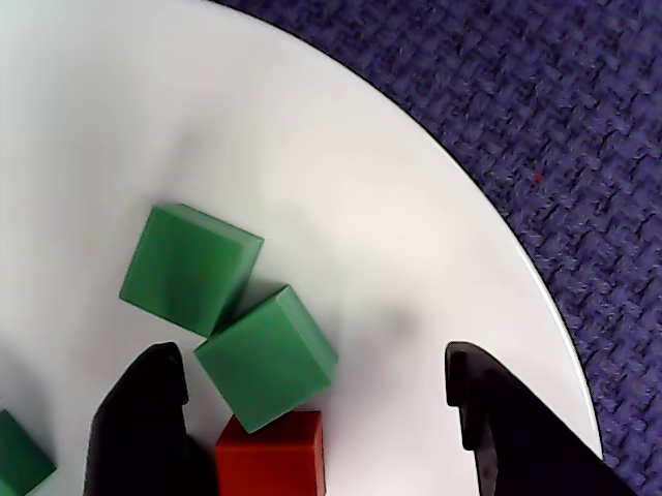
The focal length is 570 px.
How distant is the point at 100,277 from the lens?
0.124 m

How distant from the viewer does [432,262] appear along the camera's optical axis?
127 millimetres

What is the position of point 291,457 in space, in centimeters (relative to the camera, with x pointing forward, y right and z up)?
(10.9, -1.7, -4.4)

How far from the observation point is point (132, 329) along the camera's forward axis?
0.410ft

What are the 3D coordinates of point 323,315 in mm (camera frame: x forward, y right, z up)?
(127, -11, -16)

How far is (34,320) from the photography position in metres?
0.123

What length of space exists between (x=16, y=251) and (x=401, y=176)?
10.2 cm

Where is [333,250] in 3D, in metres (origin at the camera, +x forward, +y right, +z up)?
(0.127, -0.009, -0.001)

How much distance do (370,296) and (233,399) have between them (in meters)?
0.039

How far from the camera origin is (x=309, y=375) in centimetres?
11.5

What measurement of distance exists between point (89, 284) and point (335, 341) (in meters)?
0.063

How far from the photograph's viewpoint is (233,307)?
124 mm

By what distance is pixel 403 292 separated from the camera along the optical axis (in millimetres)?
127

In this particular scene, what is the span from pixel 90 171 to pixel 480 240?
0.095 metres

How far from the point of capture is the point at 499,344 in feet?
0.413

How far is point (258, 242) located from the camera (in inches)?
4.87

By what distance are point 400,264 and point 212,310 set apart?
4.3cm
